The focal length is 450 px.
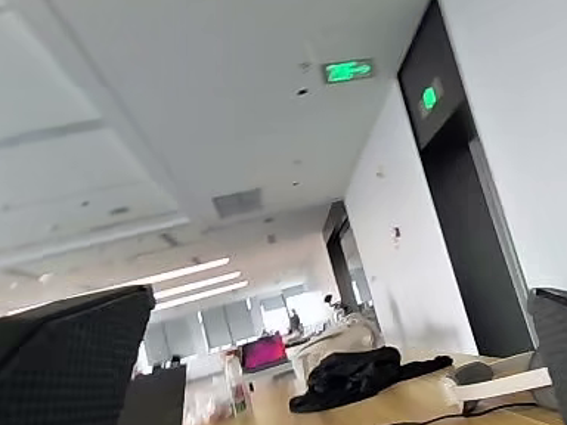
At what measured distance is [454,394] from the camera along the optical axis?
689 millimetres

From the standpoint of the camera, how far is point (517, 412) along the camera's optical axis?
645mm

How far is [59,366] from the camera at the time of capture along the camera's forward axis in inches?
2.69

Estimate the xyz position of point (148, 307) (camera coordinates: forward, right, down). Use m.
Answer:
(0.095, -0.027, 0.020)

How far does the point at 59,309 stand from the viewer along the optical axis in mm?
72

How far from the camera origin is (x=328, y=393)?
1247 mm

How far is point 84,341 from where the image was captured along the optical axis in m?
0.074

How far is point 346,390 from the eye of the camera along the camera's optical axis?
121.2 centimetres

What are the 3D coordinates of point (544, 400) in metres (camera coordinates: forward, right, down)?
(0.596, 0.391, 0.281)

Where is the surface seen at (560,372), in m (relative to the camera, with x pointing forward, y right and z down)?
(0.072, 0.050, 0.029)

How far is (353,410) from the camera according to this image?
100.7 cm

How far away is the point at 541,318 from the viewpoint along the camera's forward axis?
7.9cm
